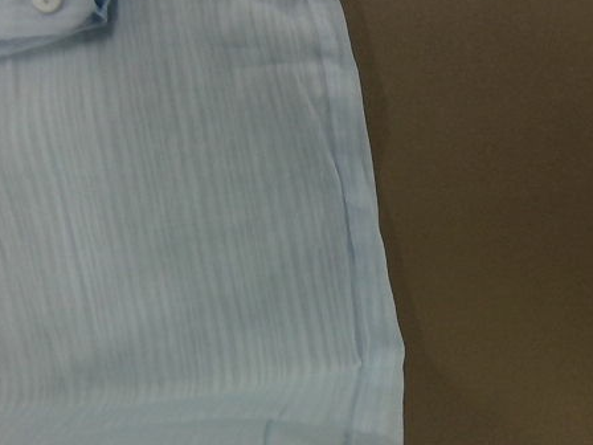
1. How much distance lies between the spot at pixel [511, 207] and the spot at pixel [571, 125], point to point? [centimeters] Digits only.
3.8
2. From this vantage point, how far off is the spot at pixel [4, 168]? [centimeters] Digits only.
27.2
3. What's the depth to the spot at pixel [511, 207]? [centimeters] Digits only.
23.4
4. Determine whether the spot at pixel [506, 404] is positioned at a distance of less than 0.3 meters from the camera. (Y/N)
Y
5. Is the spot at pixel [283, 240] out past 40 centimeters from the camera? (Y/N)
N
